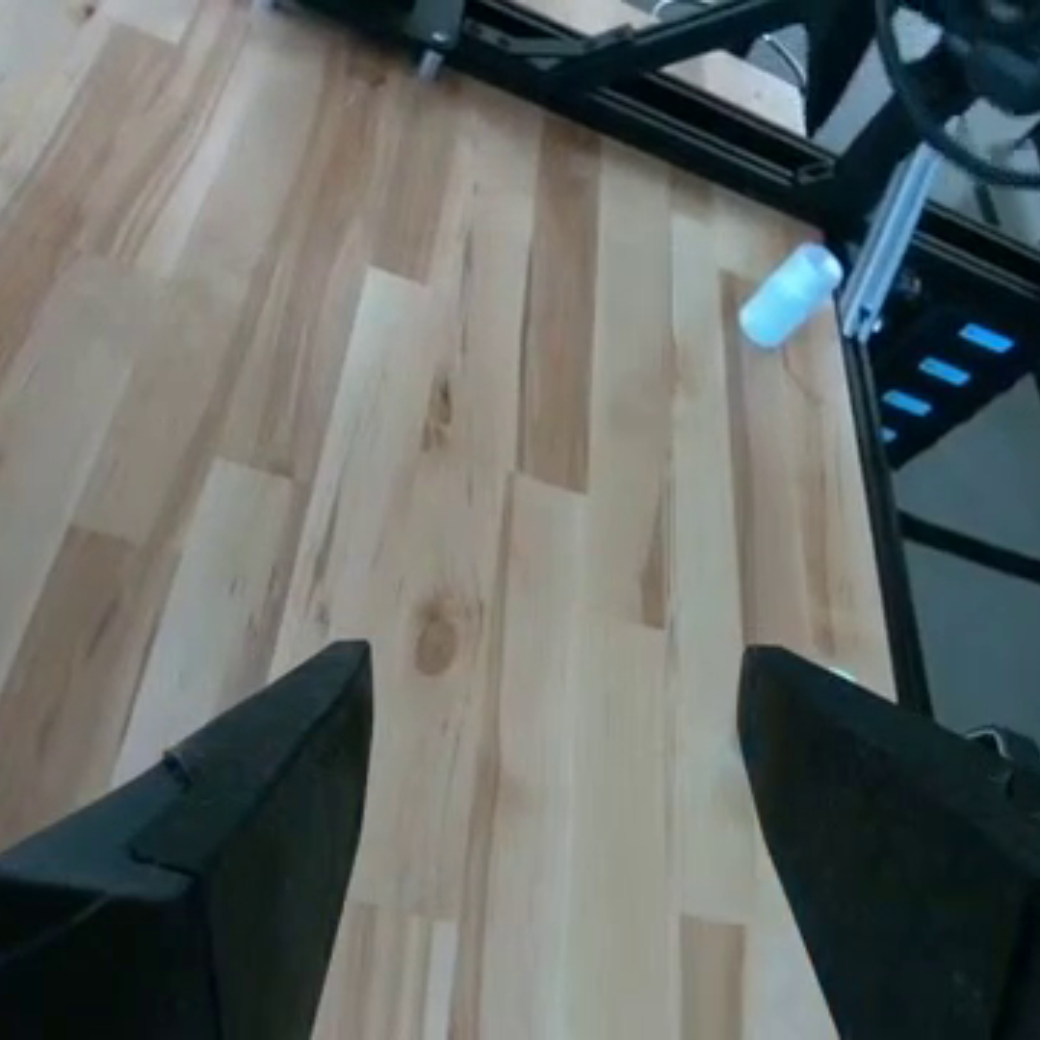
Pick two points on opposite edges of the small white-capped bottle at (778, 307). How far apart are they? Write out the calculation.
Actual span ≈ 6.8 cm
Endpoints: (748, 338), (831, 254)
Span in pixels = √((831 - 748)² + (338 - 254)²) = 118 px
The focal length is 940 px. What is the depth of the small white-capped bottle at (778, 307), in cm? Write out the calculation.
Distance from the camera = focal length × actual span / span in pixels = 940 × 6.8 / 118 = 54.2 cm
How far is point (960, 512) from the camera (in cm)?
199.2
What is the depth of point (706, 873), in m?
0.39
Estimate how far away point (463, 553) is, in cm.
42.6
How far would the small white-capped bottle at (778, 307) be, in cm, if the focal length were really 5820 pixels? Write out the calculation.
Distance from the camera = focal length × actual span / span in pixels = 5820 × 6.8 / 118 = 335.4 cm
